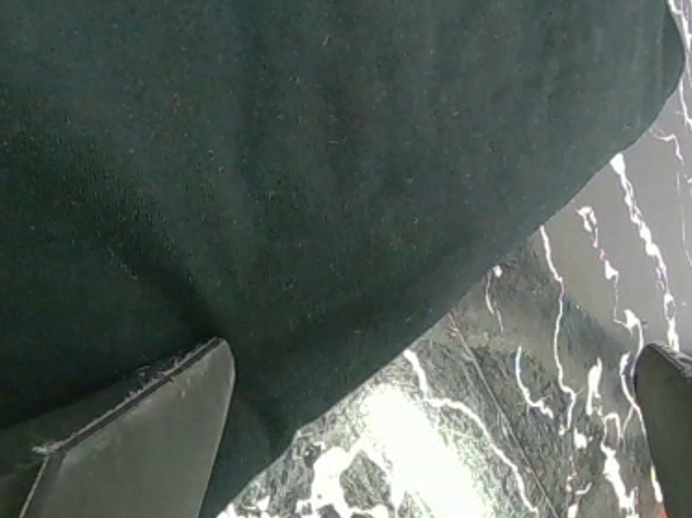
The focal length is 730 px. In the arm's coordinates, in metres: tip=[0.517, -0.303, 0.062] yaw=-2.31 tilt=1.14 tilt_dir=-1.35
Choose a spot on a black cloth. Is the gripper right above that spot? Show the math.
Black cloth: at (193, 77)
Spot straight below the gripper: (306, 342)
Gap right in the image ≈ -0.031 m
Gap up in the image ≈ 0.057 m
Image right, in the arm's axes = (cos(yaw), sin(yaw)) = (cos(-2.31), sin(-2.31)) = (-0.674, -0.739)
Image up, in the arm's axes = (-sin(yaw), cos(yaw)) = (0.739, -0.674)
Move = gap right · image right + gap up · image up = -0.031 · (-0.674, -0.739) + 0.057 · (0.739, -0.674) = (0.063, -0.016) m
Goal = tip + move = (0.517, -0.303) + (0.063, -0.016) = (0.580, -0.319) m
Distance to move = √(0.063² + (-0.016)²) = 0.065 m
Lined up (within 0.02 m)? 0.065 ≥ 0.02, so no
